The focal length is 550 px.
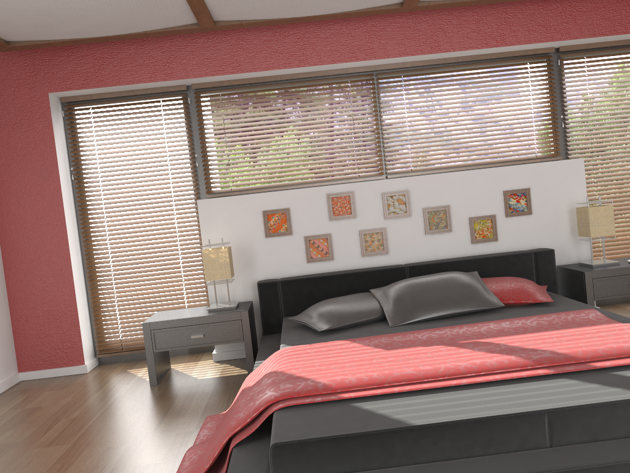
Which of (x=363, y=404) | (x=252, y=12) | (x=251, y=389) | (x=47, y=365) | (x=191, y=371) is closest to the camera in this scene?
(x=363, y=404)

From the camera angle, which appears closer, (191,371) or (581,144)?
(191,371)

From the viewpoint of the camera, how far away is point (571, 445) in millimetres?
1797

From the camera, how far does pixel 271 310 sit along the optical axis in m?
3.87

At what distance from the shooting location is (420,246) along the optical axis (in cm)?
408

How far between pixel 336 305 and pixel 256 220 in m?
1.02

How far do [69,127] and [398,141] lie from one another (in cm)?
258

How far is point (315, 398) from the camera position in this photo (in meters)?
2.09

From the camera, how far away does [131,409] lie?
3193 mm

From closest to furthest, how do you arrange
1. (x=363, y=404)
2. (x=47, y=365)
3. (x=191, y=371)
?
(x=363, y=404) < (x=191, y=371) < (x=47, y=365)

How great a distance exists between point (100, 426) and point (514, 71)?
12.8ft

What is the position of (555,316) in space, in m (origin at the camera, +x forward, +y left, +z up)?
(2.85, -1.26, -0.42)

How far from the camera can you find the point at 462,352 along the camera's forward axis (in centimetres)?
237

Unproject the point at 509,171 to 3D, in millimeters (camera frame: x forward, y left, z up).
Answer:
(4073, -1454, 485)

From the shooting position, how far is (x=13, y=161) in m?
4.03

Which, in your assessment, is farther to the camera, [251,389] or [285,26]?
[285,26]

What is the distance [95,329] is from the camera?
4.30 m

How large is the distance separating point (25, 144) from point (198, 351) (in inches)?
79.8

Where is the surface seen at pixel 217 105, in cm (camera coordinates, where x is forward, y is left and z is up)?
(424, 76, 102)

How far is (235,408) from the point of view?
2.34 meters

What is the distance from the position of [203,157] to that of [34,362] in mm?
2005

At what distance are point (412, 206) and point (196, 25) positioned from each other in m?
1.99

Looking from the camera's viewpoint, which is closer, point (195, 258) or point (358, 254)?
point (358, 254)
